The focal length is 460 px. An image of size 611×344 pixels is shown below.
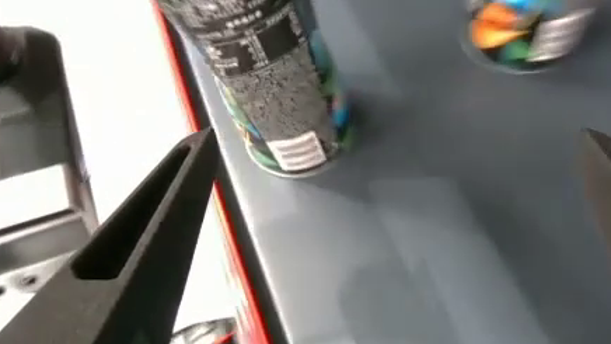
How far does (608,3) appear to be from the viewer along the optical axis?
0.901 feet

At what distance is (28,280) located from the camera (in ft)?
1.465

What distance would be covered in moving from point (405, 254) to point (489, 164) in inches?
2.76

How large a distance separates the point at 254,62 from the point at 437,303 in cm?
14.5

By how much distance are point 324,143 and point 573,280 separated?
14.6 centimetres

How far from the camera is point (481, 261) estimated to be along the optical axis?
22.7 cm

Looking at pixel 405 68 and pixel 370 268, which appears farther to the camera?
pixel 405 68

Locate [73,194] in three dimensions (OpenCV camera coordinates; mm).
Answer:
(-218, 21, 461)

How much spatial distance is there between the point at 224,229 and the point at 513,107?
0.599ft

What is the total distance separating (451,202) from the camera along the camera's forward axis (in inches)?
9.58

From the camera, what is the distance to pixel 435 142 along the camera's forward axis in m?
0.260

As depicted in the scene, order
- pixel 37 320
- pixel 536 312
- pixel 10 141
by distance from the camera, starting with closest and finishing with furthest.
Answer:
pixel 37 320 < pixel 536 312 < pixel 10 141

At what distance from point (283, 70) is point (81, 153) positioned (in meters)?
0.369

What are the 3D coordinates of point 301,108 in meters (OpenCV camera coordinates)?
(-0.001, -0.031, 0.224)

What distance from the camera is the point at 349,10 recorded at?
0.322 metres

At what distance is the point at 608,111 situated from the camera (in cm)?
24.5

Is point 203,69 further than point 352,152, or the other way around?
point 203,69

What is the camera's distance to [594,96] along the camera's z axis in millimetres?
251

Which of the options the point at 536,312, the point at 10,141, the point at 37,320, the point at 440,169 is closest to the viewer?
the point at 37,320

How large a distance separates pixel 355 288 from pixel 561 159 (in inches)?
5.29

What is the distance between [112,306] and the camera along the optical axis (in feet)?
0.253

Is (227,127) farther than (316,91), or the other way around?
(227,127)

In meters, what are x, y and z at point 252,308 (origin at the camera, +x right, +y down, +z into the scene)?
(-0.026, 0.071, 0.245)
